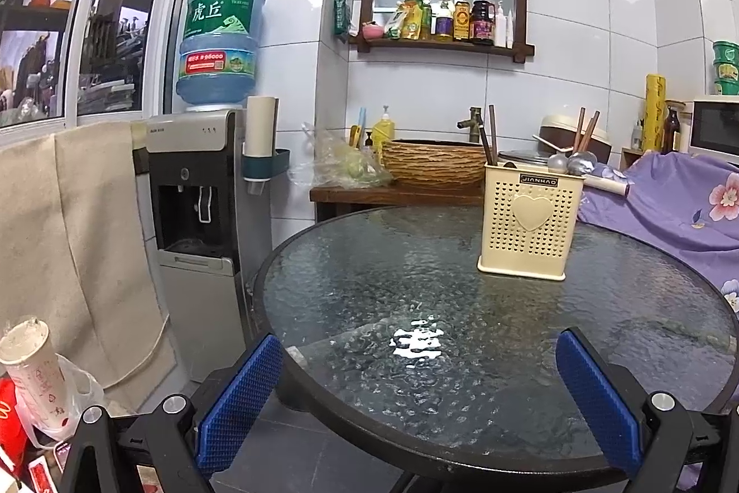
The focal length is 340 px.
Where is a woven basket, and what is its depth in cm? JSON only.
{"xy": [413, 161], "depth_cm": 103.9}
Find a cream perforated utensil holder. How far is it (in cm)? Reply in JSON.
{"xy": [531, 211], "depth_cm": 45.3}
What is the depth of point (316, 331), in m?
0.333
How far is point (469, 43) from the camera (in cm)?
120.6
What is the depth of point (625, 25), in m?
1.203
